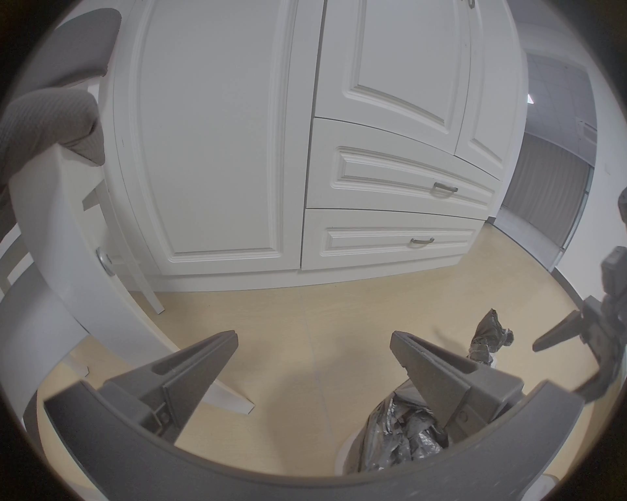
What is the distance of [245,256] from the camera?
406 millimetres

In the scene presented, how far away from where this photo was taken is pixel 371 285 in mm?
553

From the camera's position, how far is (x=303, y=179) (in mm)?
323

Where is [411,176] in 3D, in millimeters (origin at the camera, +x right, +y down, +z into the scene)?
(242, -181, 357)

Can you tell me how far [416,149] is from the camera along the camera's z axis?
1.042 ft

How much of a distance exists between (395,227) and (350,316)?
284mm

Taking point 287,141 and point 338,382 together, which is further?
point 338,382

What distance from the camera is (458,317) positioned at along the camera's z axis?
0.45 m

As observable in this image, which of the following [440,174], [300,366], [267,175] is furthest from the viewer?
[440,174]

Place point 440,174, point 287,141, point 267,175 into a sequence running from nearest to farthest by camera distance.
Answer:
point 287,141 < point 267,175 < point 440,174

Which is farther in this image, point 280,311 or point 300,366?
point 280,311

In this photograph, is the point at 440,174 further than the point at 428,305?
No

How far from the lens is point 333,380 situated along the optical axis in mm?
311

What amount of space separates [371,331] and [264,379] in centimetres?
29.1

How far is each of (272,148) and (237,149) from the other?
6.4cm

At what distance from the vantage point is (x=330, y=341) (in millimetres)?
389

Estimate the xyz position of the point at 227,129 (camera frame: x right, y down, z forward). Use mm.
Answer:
(-150, -213, 235)

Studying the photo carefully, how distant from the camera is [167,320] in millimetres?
361

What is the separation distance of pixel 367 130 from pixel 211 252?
44.1 centimetres

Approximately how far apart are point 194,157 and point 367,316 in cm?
56.1

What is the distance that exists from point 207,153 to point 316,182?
21.8 cm

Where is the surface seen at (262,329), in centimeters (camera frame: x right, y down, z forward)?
(-12.9, 19.9, 39.6)

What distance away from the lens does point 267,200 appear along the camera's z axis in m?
0.33
